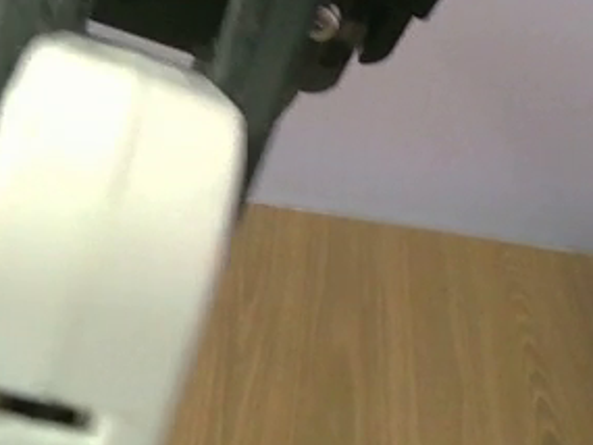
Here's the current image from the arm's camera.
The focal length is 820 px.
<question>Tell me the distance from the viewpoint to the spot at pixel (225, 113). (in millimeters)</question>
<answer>61 millimeters.</answer>
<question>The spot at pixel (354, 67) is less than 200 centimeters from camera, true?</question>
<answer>Yep.</answer>
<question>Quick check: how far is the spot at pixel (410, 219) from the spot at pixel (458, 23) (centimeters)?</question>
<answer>19.3 centimeters.</answer>
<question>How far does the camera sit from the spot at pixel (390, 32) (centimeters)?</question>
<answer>16.5 centimeters.</answer>
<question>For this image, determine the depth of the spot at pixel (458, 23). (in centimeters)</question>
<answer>64.0 centimeters.</answer>
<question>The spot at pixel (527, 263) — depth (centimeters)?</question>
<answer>67.3 centimeters.</answer>
